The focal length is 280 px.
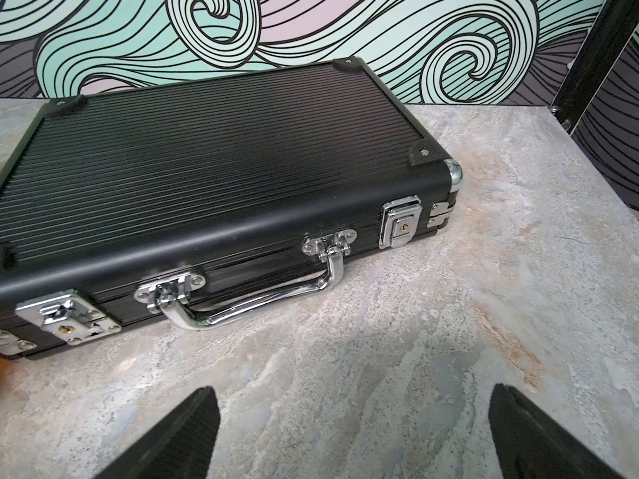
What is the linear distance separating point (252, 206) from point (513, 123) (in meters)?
0.345

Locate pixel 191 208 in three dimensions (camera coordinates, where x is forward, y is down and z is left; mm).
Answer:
(170, -16, 72)

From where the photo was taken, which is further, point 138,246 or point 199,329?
point 199,329

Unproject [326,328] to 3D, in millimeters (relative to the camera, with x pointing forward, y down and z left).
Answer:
(185, 54, -5)

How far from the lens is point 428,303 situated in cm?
19.1

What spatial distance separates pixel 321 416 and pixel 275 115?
0.656 feet

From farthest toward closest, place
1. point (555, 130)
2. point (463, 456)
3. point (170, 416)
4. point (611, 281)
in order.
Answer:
point (555, 130)
point (611, 281)
point (463, 456)
point (170, 416)

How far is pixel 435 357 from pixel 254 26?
1.353 ft

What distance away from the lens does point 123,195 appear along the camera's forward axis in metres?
0.180

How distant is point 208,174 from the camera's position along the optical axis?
18.9 centimetres

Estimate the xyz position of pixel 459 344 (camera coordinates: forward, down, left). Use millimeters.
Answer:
(173, 62, -90)

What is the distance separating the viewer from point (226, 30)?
0.382m

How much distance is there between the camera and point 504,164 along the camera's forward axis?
284 mm

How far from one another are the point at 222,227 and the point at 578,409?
222 mm

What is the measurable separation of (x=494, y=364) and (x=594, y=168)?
0.266 metres

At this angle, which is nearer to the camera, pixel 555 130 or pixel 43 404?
pixel 43 404

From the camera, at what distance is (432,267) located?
0.208 m

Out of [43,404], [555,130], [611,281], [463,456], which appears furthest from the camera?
[555,130]

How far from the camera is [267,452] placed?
5.79 inches

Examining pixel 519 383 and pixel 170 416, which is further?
pixel 519 383

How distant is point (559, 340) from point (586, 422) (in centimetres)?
4.4

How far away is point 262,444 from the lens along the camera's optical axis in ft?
0.490

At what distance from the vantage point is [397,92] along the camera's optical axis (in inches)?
15.89
